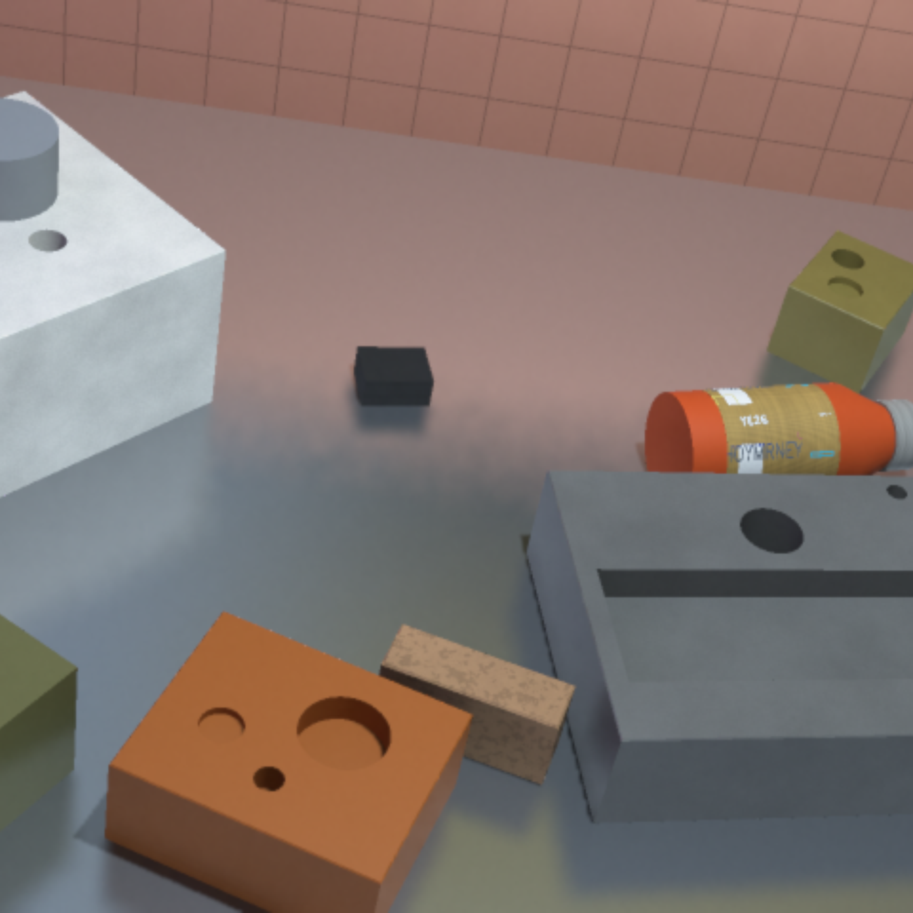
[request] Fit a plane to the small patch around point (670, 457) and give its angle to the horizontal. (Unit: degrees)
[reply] 90°
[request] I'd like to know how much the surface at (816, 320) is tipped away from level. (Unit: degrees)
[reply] 90°
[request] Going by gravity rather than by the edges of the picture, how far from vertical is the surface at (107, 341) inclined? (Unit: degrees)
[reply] 0°
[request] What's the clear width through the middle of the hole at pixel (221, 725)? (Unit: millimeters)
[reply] 15mm
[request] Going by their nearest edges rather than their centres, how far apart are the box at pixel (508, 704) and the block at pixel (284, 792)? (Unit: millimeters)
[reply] 10mm
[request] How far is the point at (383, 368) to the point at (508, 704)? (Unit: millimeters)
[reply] 201mm
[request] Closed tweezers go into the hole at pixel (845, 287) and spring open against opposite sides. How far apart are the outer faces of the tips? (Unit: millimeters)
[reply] 16mm
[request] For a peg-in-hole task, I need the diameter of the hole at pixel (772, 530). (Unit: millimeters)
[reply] 24mm
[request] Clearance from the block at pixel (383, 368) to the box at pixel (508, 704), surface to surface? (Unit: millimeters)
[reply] 153mm
